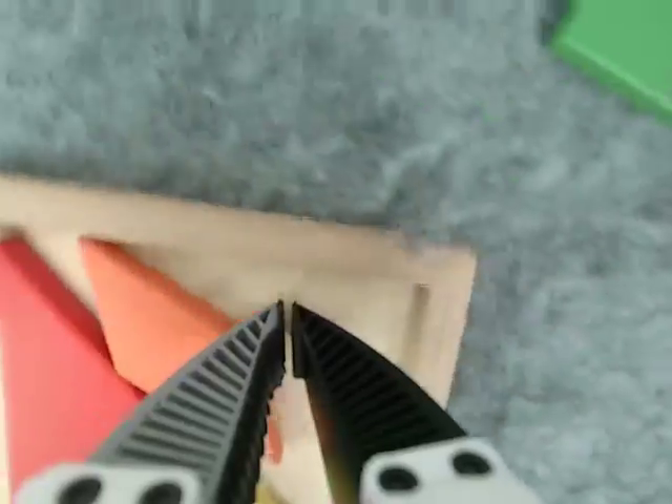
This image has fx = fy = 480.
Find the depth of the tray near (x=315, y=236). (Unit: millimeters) 104 millimeters
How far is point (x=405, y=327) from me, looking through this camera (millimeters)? 117 millimeters
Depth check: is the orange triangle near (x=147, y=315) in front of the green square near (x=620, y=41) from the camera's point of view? No
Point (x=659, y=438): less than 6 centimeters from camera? No
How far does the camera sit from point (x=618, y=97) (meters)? 0.091 meters
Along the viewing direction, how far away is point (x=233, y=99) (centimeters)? 10.0 centimeters
